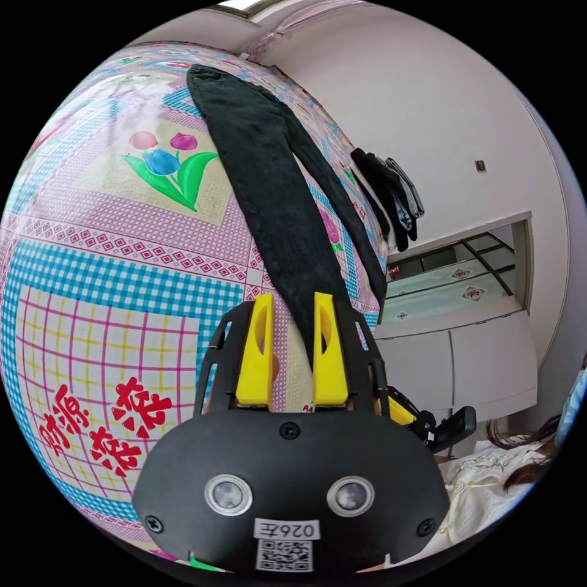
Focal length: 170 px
> Is the surface at 255,239 less than 8 cm away from where the picture was taken? (Y/N)
N.
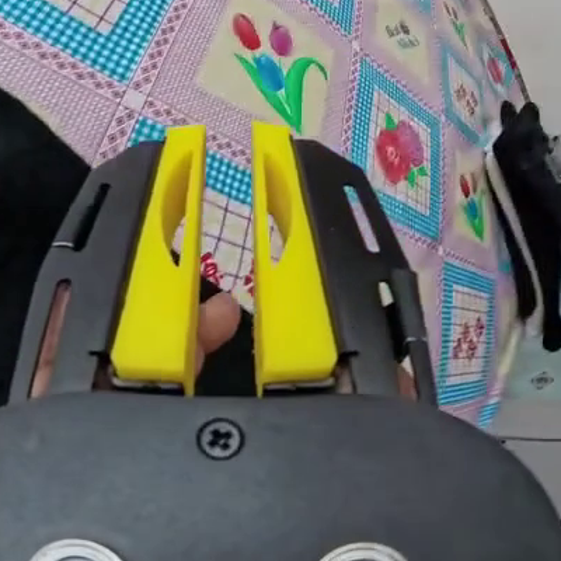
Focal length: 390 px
> Is the surface at 96,271 less than 3.2 cm away from where the picture was taken? (Y/N)
N.
